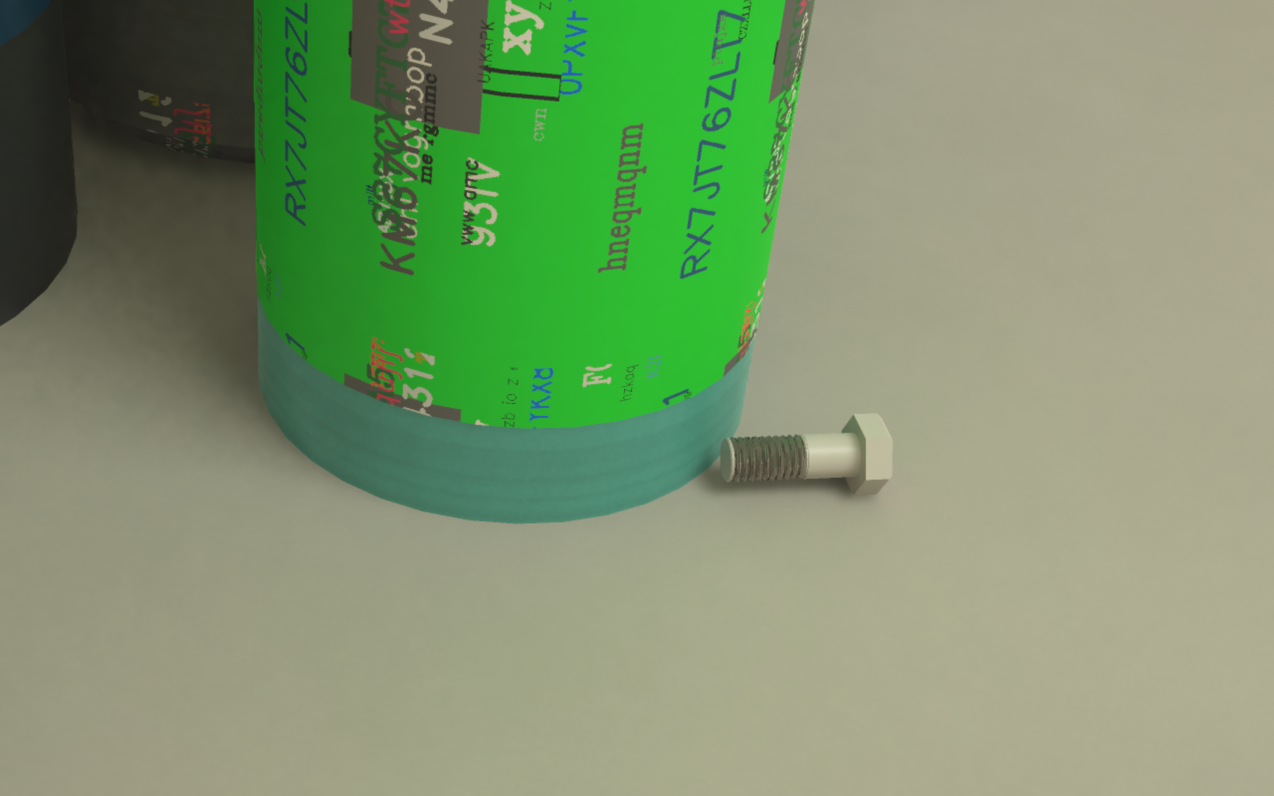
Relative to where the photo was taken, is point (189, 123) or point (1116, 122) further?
point (1116, 122)

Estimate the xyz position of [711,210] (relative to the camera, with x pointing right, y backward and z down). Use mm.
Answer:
(9, -217, -22)

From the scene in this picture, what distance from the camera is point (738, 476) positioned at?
240 mm

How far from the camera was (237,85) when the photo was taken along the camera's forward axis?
28.6cm

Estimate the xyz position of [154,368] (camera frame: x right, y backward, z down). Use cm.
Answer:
(-6.5, -25.2, -0.4)

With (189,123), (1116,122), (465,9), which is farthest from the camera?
(1116,122)

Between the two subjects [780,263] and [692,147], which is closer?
[692,147]

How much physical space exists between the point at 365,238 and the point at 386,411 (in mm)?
23

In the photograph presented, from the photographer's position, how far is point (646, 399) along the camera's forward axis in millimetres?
228

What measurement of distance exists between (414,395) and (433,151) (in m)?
0.033

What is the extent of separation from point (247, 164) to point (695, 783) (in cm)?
14.5

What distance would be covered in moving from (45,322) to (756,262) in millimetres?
101

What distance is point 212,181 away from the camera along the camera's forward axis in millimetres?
294

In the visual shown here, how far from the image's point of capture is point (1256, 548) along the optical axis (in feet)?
0.806

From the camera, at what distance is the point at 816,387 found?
0.871ft

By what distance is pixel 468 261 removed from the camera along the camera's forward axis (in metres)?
0.211

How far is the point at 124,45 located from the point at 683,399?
11.4 centimetres

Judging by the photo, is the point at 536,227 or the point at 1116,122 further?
the point at 1116,122

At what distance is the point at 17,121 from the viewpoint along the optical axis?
245mm

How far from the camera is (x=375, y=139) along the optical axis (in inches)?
8.12

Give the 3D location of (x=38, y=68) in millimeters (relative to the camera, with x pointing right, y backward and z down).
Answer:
(-80, -248, -44)

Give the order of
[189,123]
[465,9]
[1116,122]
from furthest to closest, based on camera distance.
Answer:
1. [1116,122]
2. [189,123]
3. [465,9]
